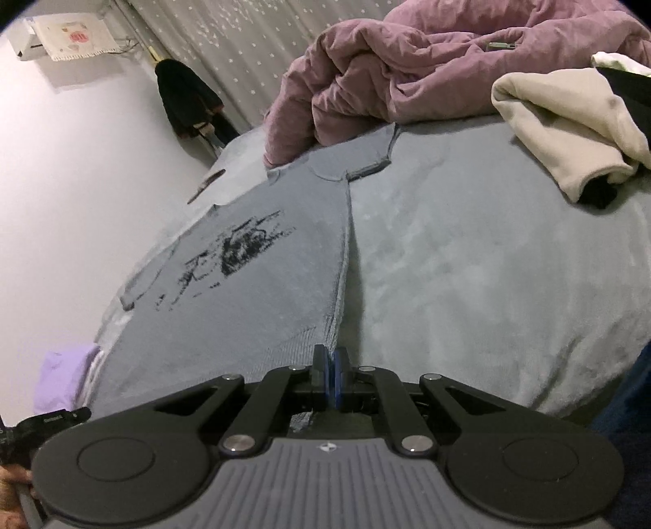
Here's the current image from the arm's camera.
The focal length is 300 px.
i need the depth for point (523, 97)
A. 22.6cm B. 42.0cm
A.

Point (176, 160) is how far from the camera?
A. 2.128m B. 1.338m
A.

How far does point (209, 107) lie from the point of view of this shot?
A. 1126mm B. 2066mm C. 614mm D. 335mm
B.

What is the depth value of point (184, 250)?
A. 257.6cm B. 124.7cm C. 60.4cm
C.

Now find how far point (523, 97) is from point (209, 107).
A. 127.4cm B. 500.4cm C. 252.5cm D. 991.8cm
C.

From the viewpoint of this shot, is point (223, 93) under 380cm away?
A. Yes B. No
A.

